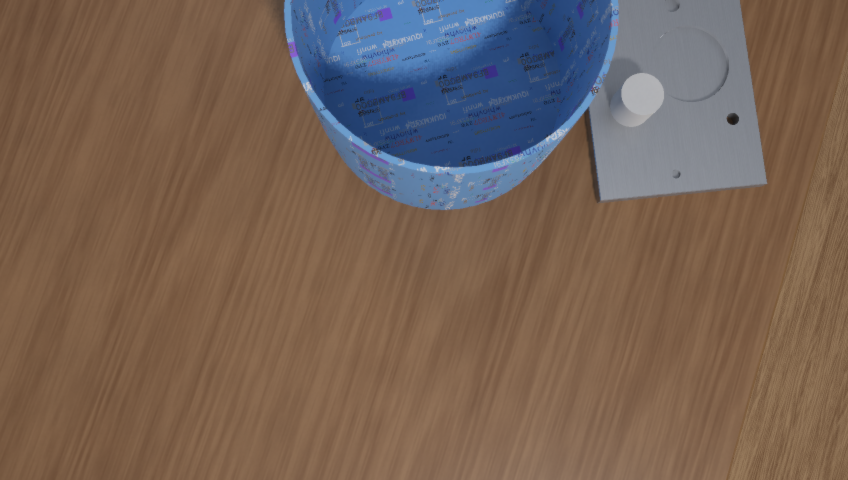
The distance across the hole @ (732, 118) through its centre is 0.008m.
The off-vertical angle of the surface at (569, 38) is 1°.
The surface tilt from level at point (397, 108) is 0°.
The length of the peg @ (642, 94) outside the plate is 0.029m.
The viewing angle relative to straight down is 6°.
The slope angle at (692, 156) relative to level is 0°.
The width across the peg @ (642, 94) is 0.026m.
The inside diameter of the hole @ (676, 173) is 0.006m.
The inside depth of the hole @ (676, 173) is 0.003m.
